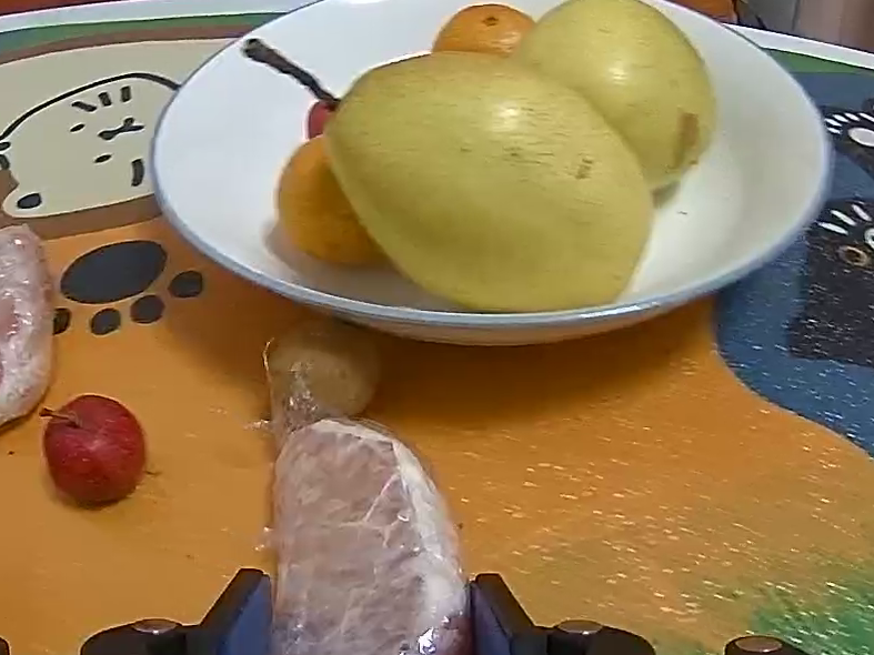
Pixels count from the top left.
3D distance between the white bowl near (229, 131) and the large yellow fruit near (489, 181):
127 millimeters.
width (the large yellow fruit near (489, 181)):
78 millimeters.
farther one between the large yellow fruit near (489, 181) and the white bowl:
The white bowl.
